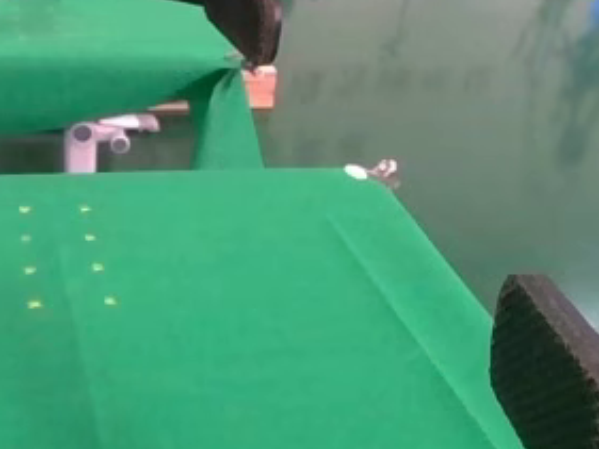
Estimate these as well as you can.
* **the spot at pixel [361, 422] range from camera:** 0.80 m
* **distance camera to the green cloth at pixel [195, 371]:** 0.83 m
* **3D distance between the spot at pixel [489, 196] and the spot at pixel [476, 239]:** 0.20 m
